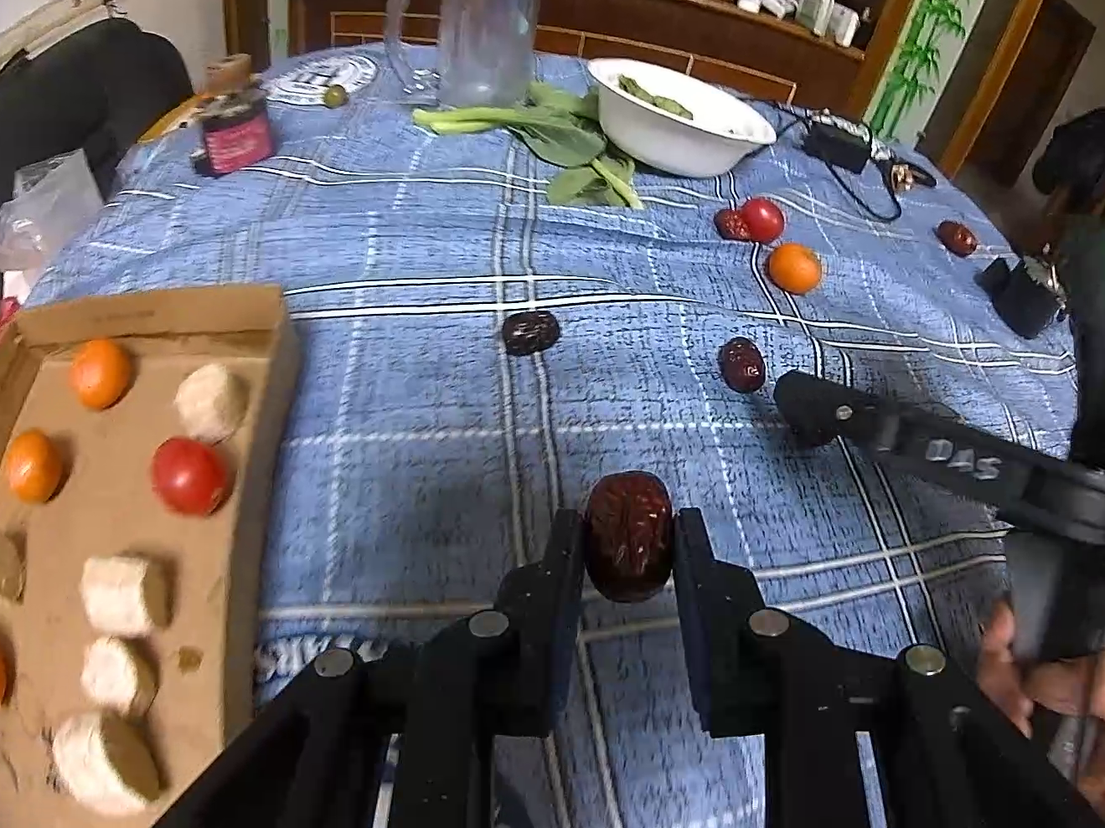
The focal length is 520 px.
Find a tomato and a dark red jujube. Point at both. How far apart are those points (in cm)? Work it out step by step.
Tomato: pixel (189, 475), depth ≈ 12.8 cm
Dark red jujube: pixel (629, 534), depth ≈ 11.1 cm
Difference across the image ≈ 15.2 cm
Depth difference = 12.8 − 11.1 = 1.7 cm
Distance = √(difference across the image² + depth difference²) = √(15.2² + 1.7²) = 15.3 cm
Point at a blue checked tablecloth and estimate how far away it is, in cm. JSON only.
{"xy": [431, 413], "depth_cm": 19.6}
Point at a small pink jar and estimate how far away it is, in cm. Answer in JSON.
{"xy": [235, 132], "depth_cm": 24.8}
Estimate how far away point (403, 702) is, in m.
0.06
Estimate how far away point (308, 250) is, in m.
0.23
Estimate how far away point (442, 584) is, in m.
0.16
